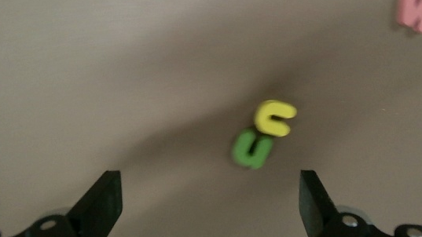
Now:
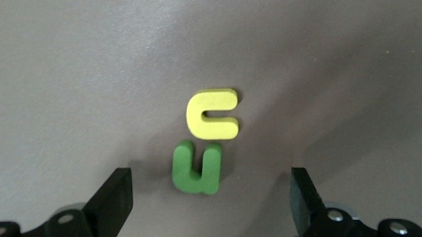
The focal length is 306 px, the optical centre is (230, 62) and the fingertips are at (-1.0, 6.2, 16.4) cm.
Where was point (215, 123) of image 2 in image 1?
[274, 124]
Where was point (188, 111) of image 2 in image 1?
[260, 112]
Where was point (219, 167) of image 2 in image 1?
[268, 151]
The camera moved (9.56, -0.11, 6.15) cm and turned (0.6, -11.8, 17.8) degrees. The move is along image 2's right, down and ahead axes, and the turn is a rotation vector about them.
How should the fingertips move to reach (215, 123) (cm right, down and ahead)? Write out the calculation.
In image 1: (274, 124)
Lens distortion: small
Corrected for the turn = (274, 124) rotated by (-0.6, 11.8, -17.8) degrees = (359, 104)
Parallax in x = 359 - 215 = 144 px
Pixels from centre = 359 - 230 = 129 px
Depth = (focal length * move right - pixels from centre * move ahead) / parallax = (306 * 9.56 - 129 * 6.15) / 144 = (2925.36 - 793.35) / 144 = 2132.01 / 144 = 14.8 cm
Right of the camera = (x - centre x) * depth / focal length = (215 - 230) * 14.8 / 306 = -0.7 cm
Down from the camera = (y - centre y) * depth / focal length = (123 - 62) * 14.8 / 306 = 3.0 cm
From the fingertips = (right, down, depth) - fingertips = (-0.7, 3.0, 14.8) - (-1.0, 6.2, 16.4) = (0.3, -3.2, -1.6) cm
If I closed now, would that point be between the fingertips? no
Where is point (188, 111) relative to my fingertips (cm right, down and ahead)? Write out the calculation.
In image 1: (260, 112)
Lens distortion: small
Corrected for the turn = (260, 112) rotated by (-0.6, 11.8, -17.8) degrees = (340, 96)
Parallax in x = 340 - 188 = 152 px
Pixels from centre = 340 - 230 = 110 px
Depth = (focal length * move right - pixels from centre * move ahead) / parallax = (306 * 9.56 - 110 * 6.15) / 152 = (2925.36 - 676.5) / 152 = 2248.86 / 152 = 14.8 cm
Right of the camera = (x - centre x) * depth / focal length = (188 - 230) * 14.8 / 306 = -2.0 cm
Down from the camera = (y - centre y) * depth / focal length = (111 - 62) * 14.8 / 306 = 2.4 cm
From the fingertips = (right, down, depth) - fingertips = (-2.0, 2.4, 14.8) - (-1.0, 6.2, 16.4) = (-1.0, -3.8, -1.6) cm
If I closed now, would that point be between the fingertips? no
